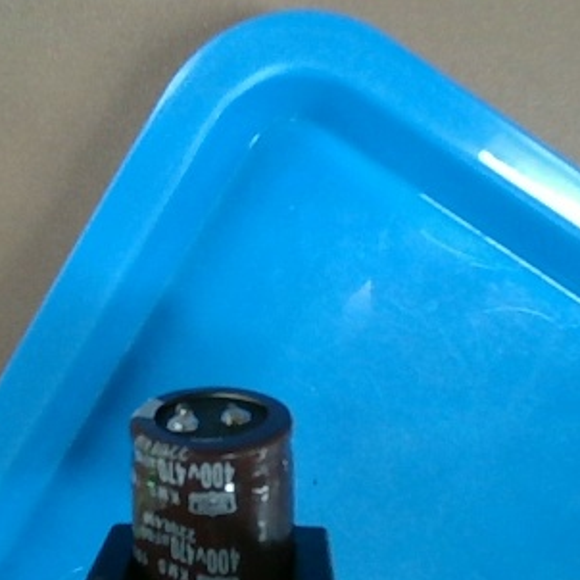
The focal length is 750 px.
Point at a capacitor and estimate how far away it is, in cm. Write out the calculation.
Position in the image: (214, 555)
Endpoints: (139, 565), (293, 563)
Size in pixels = √((293 - 139)² + (565 - 563)²) = 154 px
Physical size ≈ 2.9 cm
Distance = focal length · physical size / size in pixels = 750 · 2.9 / 154 = 14.1 cm
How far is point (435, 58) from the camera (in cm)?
19.8
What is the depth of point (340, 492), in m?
0.22
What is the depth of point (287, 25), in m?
0.17
